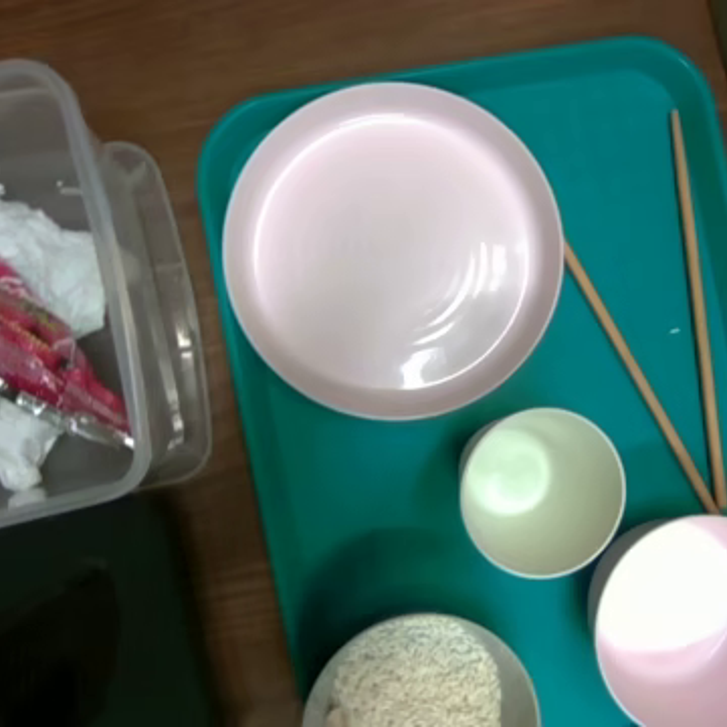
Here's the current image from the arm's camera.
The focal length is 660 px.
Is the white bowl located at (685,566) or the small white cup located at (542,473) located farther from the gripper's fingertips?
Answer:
the white bowl
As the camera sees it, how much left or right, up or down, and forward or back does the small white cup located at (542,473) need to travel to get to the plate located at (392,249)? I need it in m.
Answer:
left 0.085m, up 0.127m and back 0.003m
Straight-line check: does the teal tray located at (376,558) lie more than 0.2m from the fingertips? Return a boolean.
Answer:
true
